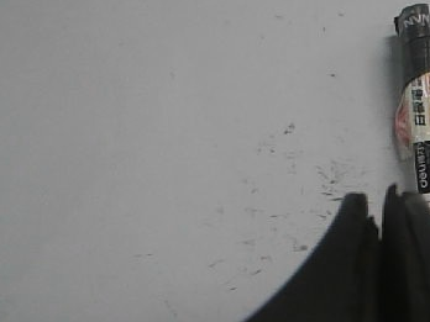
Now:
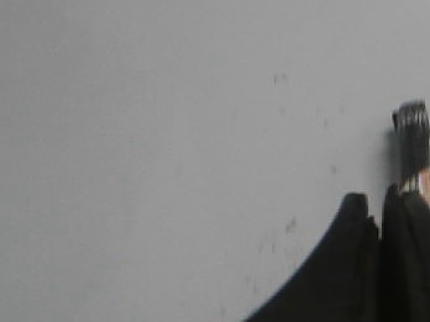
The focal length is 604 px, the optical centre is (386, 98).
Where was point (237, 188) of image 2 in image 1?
[233, 94]
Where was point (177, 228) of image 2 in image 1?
[171, 134]
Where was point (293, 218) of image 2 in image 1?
[291, 125]
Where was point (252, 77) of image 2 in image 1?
out of view
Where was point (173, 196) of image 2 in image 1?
[166, 102]
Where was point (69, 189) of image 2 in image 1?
[59, 94]
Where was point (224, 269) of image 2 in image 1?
[220, 175]
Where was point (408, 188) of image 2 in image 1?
[410, 92]
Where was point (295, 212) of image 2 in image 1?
[293, 119]
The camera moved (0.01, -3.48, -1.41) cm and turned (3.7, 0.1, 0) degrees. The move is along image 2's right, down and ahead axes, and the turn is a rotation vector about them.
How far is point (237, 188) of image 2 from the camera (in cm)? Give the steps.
Same point in image 1: (233, 94)
Lens distortion: small
Without the rotation = (233, 94) rotated by (-3.7, -0.1, 0) degrees = (232, 133)
Shift in y = 133 − 188 = -55 px
Pixels from centre = 133 − 98 = 35 px
Depth = (focal length × move down − pixels from centre × move ahead) / shift = (604 × (-3.48) − 35 × (-1.41)) / (-55) = (-2101.92 − (-49.35)) / (-55) = -2052.57 / (-55) = 37.3 cm
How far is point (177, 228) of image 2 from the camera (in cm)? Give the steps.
Same point in image 1: (171, 134)
Lens distortion: small
Without the rotation = (171, 134) rotated by (-3.7, -0.1, 0) degrees = (169, 173)
Shift in y = 173 − 228 = -55 px
Pixels from centre = 173 − 98 = 75 px
Depth = (focal length × move down − pixels from centre × move ahead) / shift = (604 × (-3.48) − 75 × (-1.41)) / (-55) = (-2101.92 − (-105.75)) / (-55) = -1996.17 / (-55) = 36.3 cm
